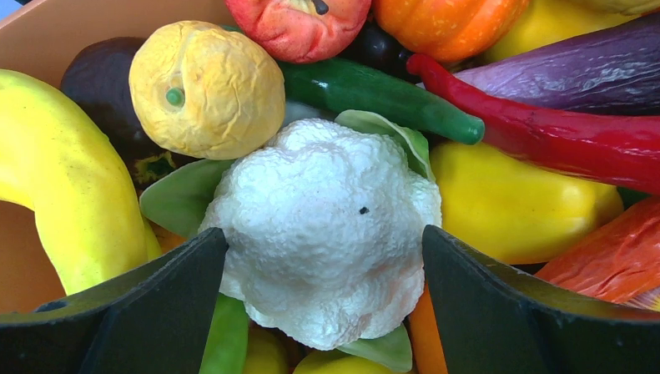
pixel of the streaky purple aubergine = x=585, y=69
distance from camera to the spot at x=632, y=28 (cm) = 14
camera range to the wrinkled yellow lemon (cm) = 13
3D distance between the spot at x=333, y=45 and the red apple at x=297, y=15 (cm) = 2
